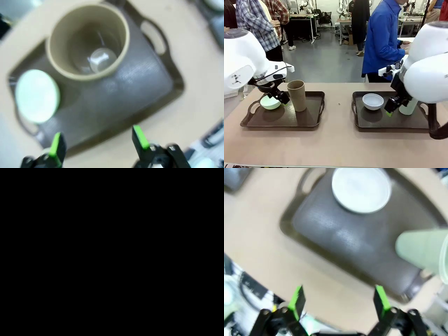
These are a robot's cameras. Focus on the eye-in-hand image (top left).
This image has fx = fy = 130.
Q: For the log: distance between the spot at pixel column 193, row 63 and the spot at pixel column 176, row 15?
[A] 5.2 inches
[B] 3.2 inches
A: [A] 5.2 inches
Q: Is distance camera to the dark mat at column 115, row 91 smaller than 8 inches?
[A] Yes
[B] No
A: [B] No
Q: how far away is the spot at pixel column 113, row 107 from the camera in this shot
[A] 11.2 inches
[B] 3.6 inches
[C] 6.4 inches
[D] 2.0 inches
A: [A] 11.2 inches
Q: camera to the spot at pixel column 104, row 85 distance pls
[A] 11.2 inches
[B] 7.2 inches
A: [A] 11.2 inches
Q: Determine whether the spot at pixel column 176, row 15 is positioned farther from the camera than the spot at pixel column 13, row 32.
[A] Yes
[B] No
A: [B] No
